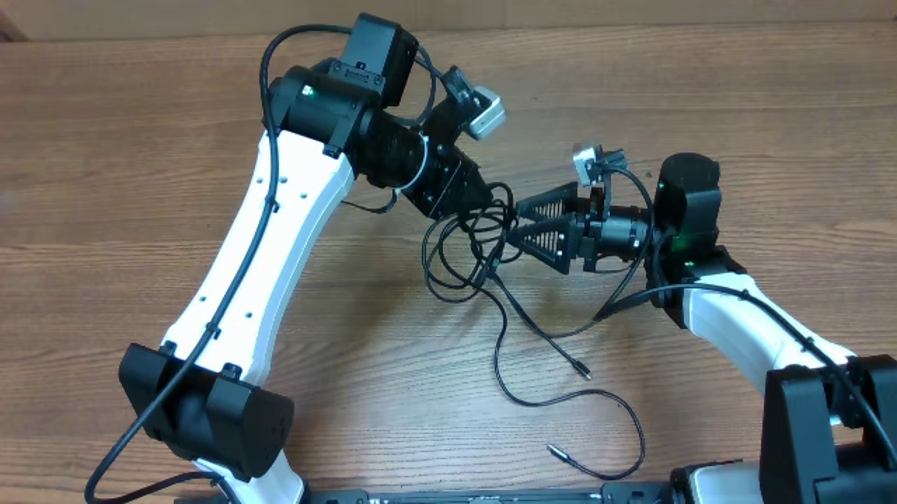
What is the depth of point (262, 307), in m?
0.434
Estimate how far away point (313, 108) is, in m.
0.472
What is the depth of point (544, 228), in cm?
69.8
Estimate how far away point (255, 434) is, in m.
0.440
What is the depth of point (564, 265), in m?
0.705
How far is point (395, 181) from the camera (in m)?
0.594
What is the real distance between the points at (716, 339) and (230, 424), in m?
0.429
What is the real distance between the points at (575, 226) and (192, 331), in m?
0.404
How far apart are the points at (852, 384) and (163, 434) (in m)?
0.508
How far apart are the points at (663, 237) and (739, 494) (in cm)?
26.6
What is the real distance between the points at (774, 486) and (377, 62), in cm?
45.1
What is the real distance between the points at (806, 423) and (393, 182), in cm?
38.2
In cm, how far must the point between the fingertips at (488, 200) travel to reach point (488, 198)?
0.8
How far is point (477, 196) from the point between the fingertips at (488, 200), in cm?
1.5
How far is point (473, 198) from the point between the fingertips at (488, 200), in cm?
2.0
